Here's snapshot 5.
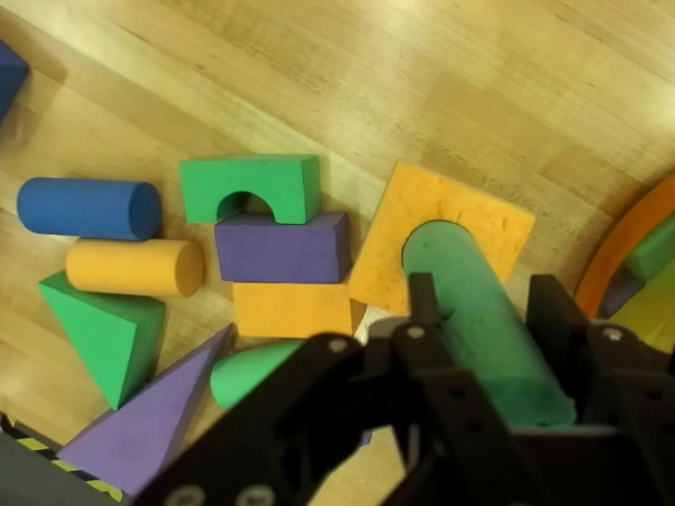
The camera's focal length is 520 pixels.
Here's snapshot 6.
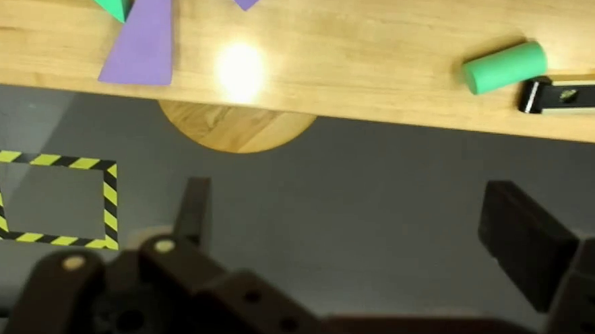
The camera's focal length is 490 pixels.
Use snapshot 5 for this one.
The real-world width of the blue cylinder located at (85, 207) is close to thirty-seven millimetres.
